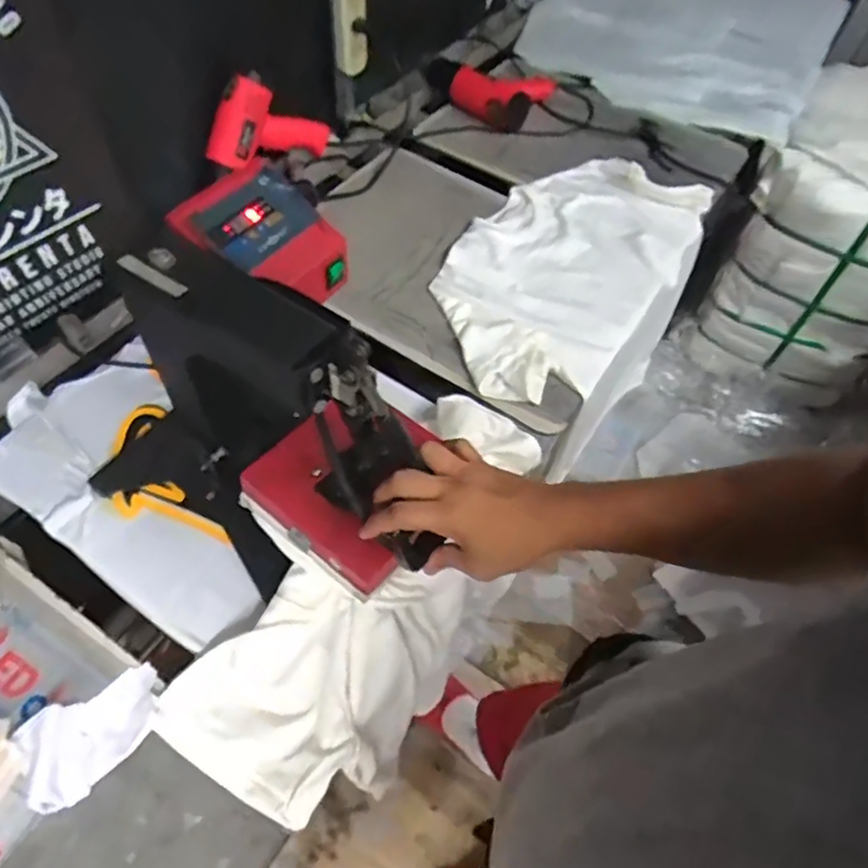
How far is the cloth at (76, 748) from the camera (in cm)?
59.2
